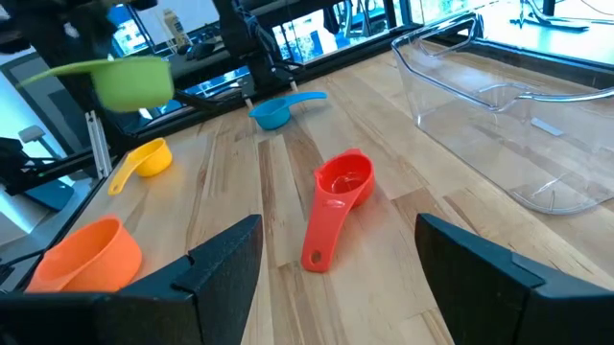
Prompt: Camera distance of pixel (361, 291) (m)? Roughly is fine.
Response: 0.24 m

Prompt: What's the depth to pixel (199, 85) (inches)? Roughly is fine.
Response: 41 in

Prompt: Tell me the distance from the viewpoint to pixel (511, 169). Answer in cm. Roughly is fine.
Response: 29 cm

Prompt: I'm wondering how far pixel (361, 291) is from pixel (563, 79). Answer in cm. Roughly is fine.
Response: 38 cm

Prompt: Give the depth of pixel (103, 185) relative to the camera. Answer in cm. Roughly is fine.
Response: 59 cm

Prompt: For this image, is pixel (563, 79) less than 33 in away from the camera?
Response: Yes

